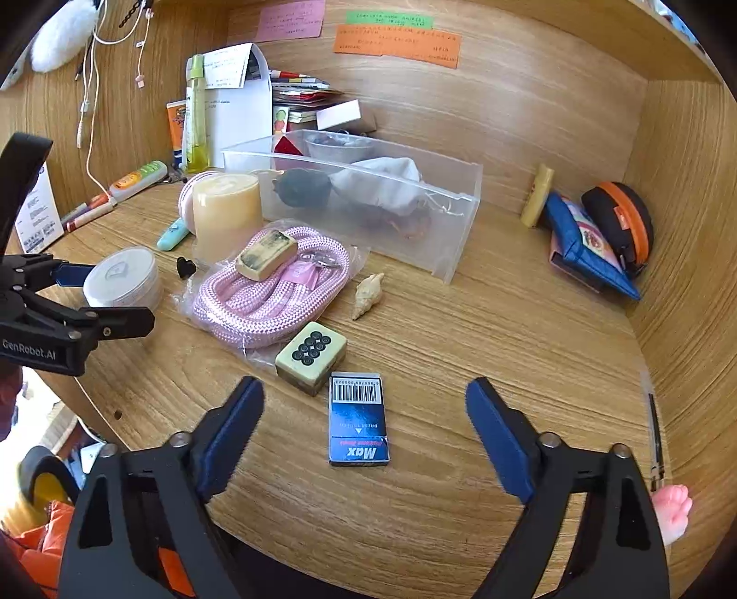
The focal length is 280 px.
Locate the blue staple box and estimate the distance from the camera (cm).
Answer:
(358, 420), 12.8 cm

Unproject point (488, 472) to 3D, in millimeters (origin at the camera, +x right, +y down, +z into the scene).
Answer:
(64, 85, 118)

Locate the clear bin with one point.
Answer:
[461,217]

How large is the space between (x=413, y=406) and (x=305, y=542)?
9.0 centimetres

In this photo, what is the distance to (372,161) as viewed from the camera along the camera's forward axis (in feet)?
0.836

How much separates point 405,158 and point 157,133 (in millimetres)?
457

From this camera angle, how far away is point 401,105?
377 mm

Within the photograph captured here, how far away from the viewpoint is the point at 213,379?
0.456 feet

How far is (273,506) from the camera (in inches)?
3.83

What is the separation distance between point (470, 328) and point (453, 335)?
0.058 feet

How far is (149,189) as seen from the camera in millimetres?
338

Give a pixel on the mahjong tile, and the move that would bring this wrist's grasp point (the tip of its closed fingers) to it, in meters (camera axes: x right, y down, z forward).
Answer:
(311, 357), offset (-0.028, -0.011, 0.013)

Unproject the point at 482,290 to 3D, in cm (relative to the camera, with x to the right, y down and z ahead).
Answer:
(10.4, -1.5, 23.5)

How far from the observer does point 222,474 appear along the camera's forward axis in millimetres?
65

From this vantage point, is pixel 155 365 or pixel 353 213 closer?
pixel 155 365

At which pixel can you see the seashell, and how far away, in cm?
[369, 295], 19.1 cm

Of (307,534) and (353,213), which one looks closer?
(307,534)

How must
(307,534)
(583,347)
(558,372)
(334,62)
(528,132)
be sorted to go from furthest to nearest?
(334,62) > (528,132) > (583,347) > (558,372) > (307,534)

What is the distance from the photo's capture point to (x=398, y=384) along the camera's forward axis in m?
0.156

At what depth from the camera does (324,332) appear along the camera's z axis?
0.155m

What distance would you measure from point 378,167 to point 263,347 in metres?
0.196
